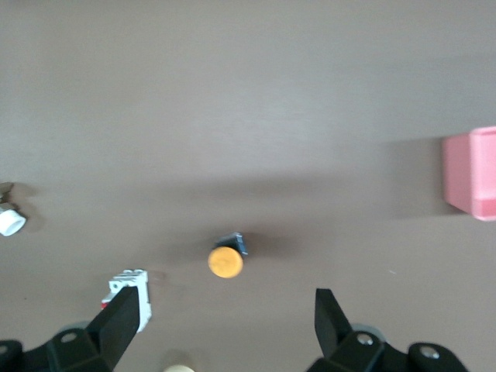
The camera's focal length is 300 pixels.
Give the along-axis distance from the fingertip plane to the pink bin seen at <469, 153>. (Unit: mm) No need to be exact. Number only.
201
Sideways distance, fingertips to the pink bin seen at <469, 153> in mm? No need to be exact. Number only. Positive means right.
+276
Forward distance along the gripper's axis, fingertips to the yellow button seen at <225, 259> in mm? No need to be exact. Number only.
195
